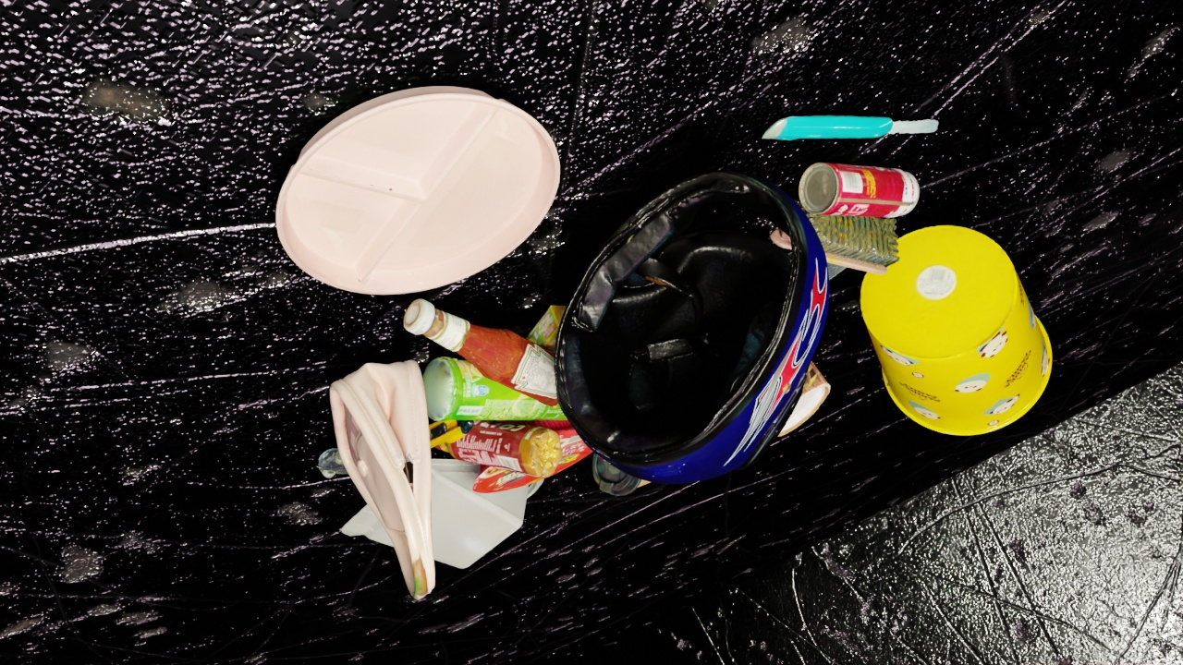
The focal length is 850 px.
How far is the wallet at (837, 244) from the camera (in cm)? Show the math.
Edges: (776, 237), (893, 247)
Real span across the view ≈ 14.3 cm
Span in the image = √((893 − 776)² + (247 − 237)²) = 117 px
Distance = focal length × real span / span in the image = 850 × 14.3 / 117 = 103.9 cm
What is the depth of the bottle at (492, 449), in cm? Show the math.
Edges: (439, 447), (554, 472)
Real span across the view ≈ 14.1 cm
Span in the image = √((554 − 439)² + (472 − 447)²) = 118 px
Distance = focal length × real span / span in the image = 850 × 14.1 / 118 = 101.6 cm
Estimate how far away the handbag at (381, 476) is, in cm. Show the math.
Edges: (384, 363), (416, 599)
Real span across the view ≈ 25.4 cm
Span in the image = √((416 − 384)² + (599 − 363)²) = 238 px
Distance = focal length × real span / span in the image = 850 × 25.4 / 238 = 90.7 cm
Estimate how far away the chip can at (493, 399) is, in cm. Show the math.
Edges: (426, 406), (559, 406)
Real span across the view ≈ 15.4 cm
Span in the image = 559 − 426 = 133 px
Distance = focal length × real span / span in the image = 850 × 15.4 / 133 = 98.4 cm
